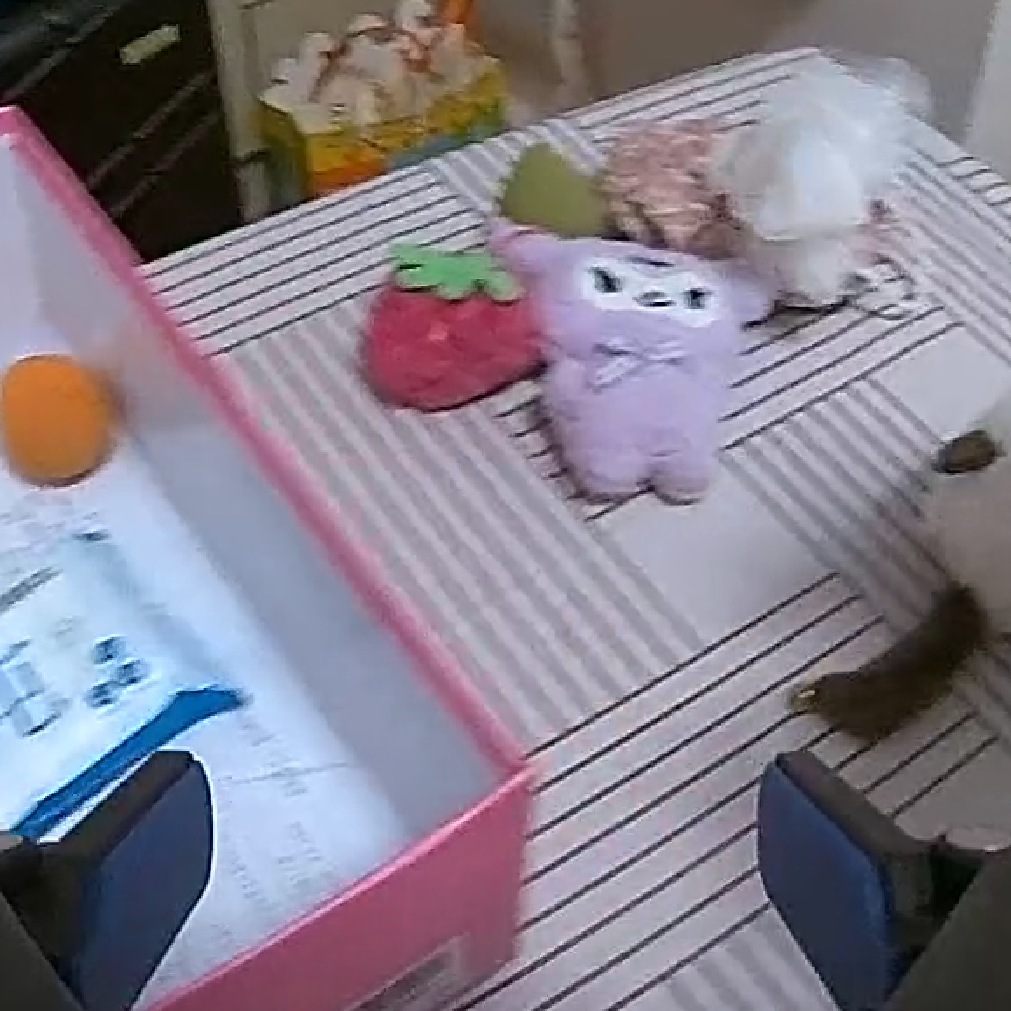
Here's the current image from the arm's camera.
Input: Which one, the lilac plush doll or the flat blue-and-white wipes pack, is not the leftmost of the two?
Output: the lilac plush doll
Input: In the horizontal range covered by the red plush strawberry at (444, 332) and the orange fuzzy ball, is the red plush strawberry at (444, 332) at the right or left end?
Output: right
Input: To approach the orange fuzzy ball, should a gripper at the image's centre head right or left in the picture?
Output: left
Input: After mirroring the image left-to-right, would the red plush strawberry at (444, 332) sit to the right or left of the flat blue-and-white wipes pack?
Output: left
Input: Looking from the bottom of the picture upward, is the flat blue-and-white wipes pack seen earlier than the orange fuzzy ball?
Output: yes
